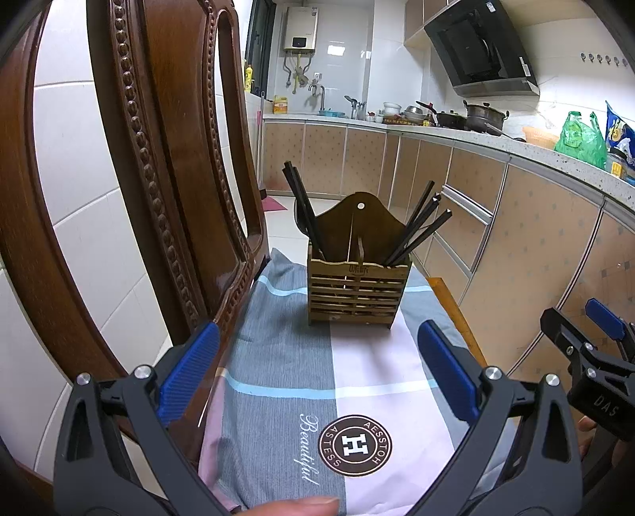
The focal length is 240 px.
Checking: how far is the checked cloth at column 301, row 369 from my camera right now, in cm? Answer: About 30.5 centimeters.
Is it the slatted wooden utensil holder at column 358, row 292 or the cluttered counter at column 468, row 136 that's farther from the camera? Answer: I think the cluttered counter.
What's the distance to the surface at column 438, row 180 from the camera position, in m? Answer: Around 1.098 meters.
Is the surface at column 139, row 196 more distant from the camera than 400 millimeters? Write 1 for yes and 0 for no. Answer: 0
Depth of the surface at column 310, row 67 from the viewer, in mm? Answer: The camera is 2040 millimeters from the surface at column 310, row 67.
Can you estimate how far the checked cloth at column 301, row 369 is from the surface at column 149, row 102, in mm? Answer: That's roughly 348 millimeters.
